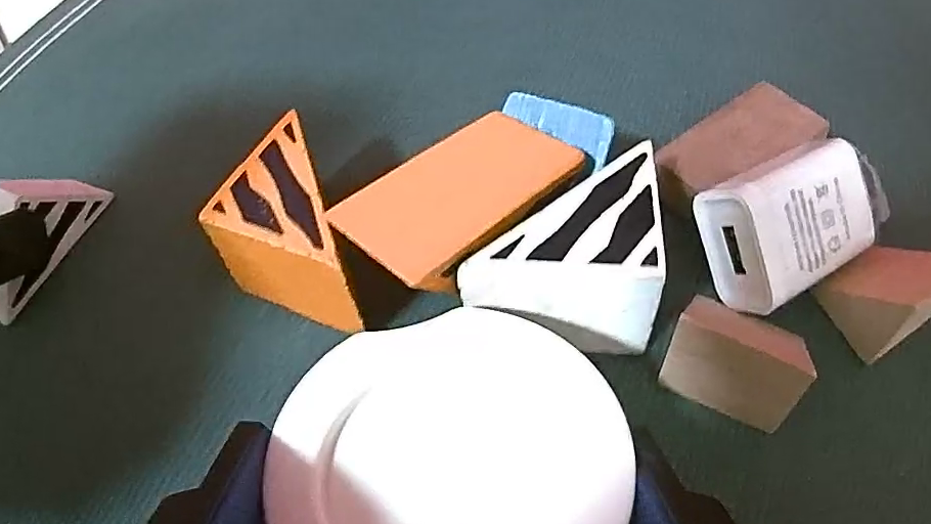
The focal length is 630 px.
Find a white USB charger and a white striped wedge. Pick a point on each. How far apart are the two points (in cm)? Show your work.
White USB charger: pixel (784, 229), depth: about 12.5 cm
White striped wedge: pixel (585, 260), depth: about 12.1 cm
Offset across the image: about 4.8 cm
Depth offset = 12.5 - 12.1 = 0.4 cm
Total distance = sqrt(offset across the image^2 + depth offset^2) = sqrt(4.8^2 + 0.4^2) = 4.8 cm
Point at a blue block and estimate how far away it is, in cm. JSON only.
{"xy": [559, 121], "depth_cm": 15.4}
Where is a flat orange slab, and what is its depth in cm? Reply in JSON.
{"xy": [453, 206], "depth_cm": 13.5}
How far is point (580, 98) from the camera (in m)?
0.201
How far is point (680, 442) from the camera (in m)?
0.125
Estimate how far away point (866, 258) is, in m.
0.136
